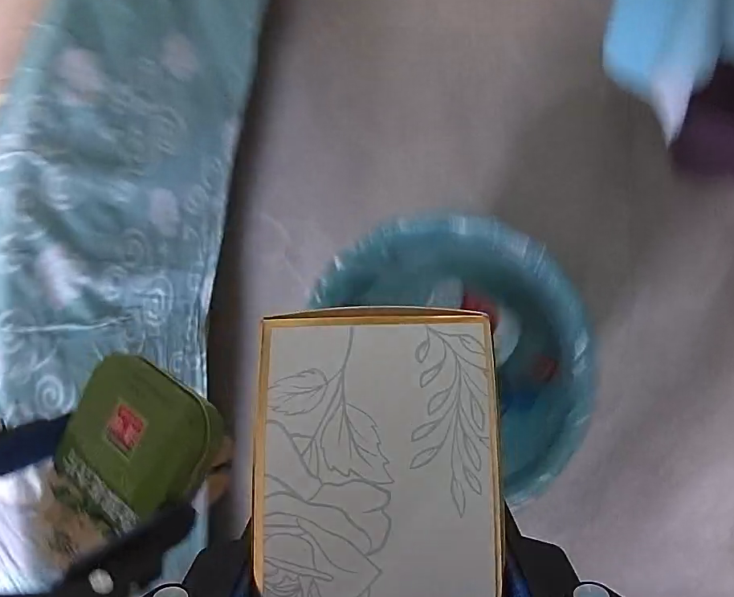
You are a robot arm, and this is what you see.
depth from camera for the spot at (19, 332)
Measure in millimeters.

383 mm

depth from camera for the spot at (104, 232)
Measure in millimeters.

470 mm

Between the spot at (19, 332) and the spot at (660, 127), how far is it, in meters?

0.77 m

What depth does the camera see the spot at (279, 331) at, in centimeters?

10 cm

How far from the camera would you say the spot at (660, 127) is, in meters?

0.54 m

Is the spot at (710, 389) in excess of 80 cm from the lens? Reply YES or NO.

NO

